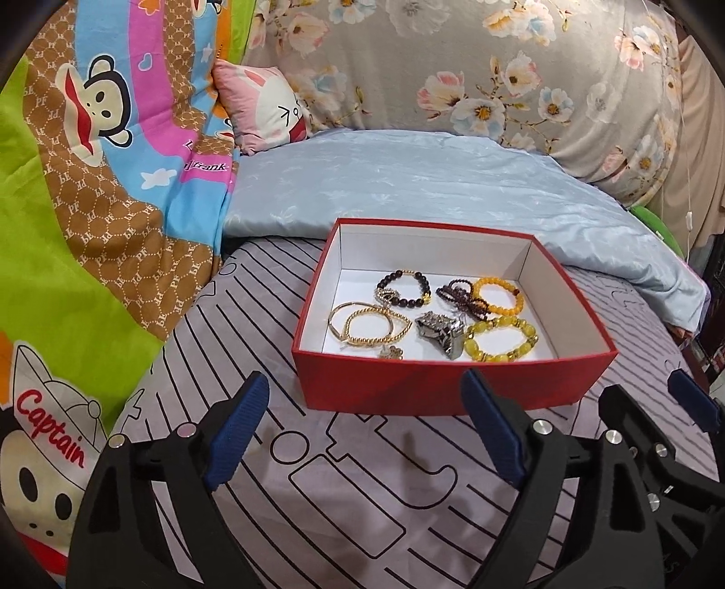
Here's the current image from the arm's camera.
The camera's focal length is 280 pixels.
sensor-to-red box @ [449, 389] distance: 156 millimeters
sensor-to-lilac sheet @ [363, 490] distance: 141 millimeters
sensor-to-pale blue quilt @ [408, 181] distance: 488 millimeters
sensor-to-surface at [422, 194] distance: 437 millimeters
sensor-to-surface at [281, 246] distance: 359 millimeters
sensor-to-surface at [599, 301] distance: 281 millimeters
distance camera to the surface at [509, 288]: 295 millimeters
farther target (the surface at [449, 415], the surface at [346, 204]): the surface at [346, 204]
